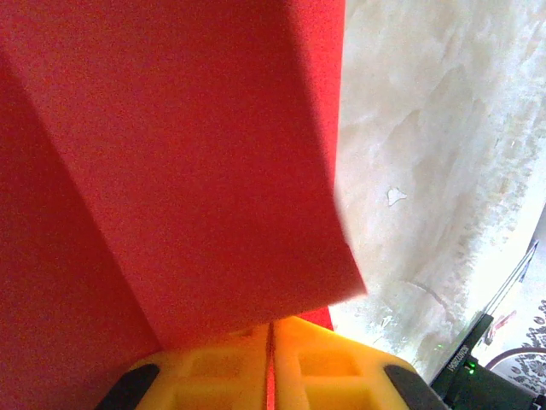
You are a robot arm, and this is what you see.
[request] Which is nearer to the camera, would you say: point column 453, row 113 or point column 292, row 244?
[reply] Point column 292, row 244.
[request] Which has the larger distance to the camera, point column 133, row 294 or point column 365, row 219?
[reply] Point column 365, row 219.
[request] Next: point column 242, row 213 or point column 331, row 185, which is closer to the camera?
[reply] Point column 242, row 213.
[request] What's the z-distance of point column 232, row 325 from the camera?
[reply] Roughly 3.0in.
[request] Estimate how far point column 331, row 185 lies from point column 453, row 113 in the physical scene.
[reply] Roughly 3.1in.
